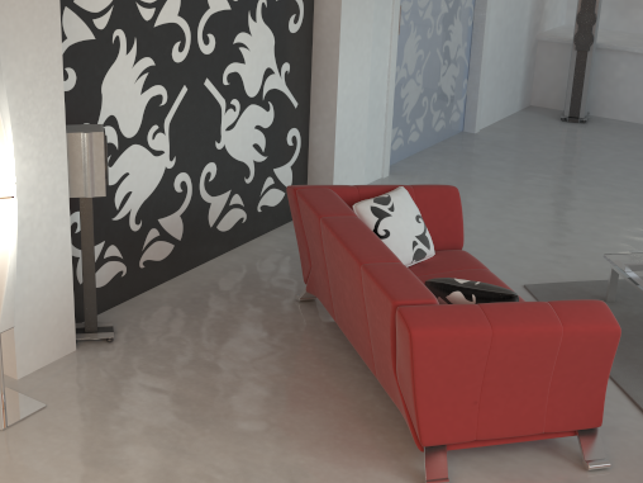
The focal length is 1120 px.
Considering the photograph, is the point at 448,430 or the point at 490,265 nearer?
the point at 448,430

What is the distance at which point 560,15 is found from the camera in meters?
10.6

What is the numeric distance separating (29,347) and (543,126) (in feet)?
19.1

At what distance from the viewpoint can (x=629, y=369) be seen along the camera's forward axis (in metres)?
5.64

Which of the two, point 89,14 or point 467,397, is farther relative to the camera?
point 89,14

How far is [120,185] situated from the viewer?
5.88 metres

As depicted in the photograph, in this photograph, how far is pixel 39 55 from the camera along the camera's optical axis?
4.91m

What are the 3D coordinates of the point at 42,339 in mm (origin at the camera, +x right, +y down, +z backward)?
(-1351, 472, -5339)

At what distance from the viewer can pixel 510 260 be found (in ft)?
22.7

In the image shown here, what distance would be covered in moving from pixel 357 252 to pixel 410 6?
382 cm

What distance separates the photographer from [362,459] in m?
4.77

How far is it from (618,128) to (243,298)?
4.81 metres

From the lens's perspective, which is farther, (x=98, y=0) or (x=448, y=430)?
(x=98, y=0)

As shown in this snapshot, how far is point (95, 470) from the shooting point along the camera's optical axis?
4.57 m

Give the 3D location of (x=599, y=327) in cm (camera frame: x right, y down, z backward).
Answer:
(110, 34, -461)

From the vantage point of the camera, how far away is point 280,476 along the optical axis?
4.62m

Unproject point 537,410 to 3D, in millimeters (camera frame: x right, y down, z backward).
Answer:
(884, 695, -4727)

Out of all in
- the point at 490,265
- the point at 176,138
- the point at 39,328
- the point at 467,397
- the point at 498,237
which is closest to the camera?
the point at 467,397

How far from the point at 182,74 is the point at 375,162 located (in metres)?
2.42

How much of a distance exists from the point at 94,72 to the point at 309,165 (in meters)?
2.21

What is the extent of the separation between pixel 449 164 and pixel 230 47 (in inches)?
110

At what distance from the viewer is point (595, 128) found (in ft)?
32.2

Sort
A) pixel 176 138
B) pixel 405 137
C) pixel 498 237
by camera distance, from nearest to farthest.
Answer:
pixel 176 138
pixel 498 237
pixel 405 137
